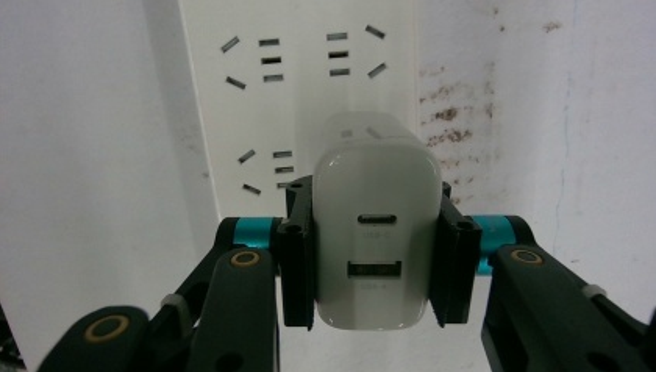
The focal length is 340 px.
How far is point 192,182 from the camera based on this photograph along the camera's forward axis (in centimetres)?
16.8

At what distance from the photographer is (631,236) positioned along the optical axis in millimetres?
185

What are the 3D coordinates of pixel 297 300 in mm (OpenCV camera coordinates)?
(-7, 28, 82)

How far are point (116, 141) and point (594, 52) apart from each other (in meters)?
0.230

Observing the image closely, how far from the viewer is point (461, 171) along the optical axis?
6.76 inches

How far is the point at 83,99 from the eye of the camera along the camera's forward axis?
155mm

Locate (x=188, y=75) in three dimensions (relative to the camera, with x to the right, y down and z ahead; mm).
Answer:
(-63, -50, 153)

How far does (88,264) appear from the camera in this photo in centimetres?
17.8

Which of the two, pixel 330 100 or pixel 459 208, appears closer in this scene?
pixel 330 100

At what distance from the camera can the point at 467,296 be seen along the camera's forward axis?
0.081 metres

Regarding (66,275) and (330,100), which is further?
(66,275)

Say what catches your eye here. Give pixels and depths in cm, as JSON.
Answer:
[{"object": "white USB charger", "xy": [377, 193], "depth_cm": 7.9}]

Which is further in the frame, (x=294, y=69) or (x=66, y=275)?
(x=66, y=275)

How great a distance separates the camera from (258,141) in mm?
135

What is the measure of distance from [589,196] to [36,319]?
0.306 m

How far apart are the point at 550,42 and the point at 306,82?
0.387 feet

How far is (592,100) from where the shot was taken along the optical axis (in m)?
0.164
